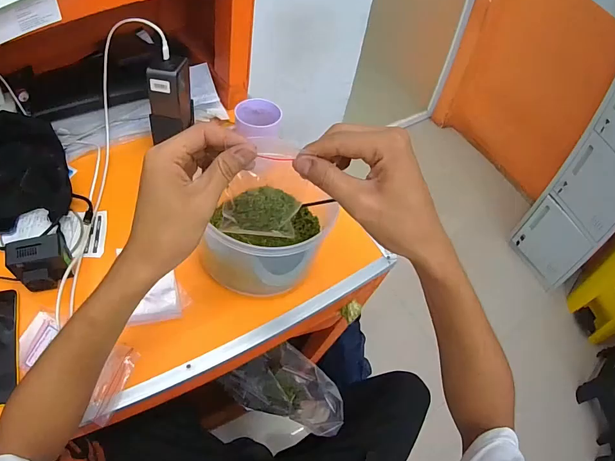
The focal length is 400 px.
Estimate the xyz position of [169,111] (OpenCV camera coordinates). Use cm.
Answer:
(-19.8, -17.7, 53.6)

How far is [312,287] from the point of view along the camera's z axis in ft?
1.744

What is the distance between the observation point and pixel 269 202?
328 mm

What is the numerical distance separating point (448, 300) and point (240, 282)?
25.5cm

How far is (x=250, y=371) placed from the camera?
28.99 inches

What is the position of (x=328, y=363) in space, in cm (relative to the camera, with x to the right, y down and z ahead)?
(6.5, 32.8, 94.8)

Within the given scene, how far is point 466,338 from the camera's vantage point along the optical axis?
1.080ft

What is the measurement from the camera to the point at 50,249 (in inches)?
15.59

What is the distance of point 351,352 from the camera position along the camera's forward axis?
40.43 inches

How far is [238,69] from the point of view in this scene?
0.638m

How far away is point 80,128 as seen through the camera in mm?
563

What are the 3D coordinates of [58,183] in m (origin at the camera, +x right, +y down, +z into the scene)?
(-0.350, -0.068, 0.477)

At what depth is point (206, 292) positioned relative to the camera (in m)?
0.487
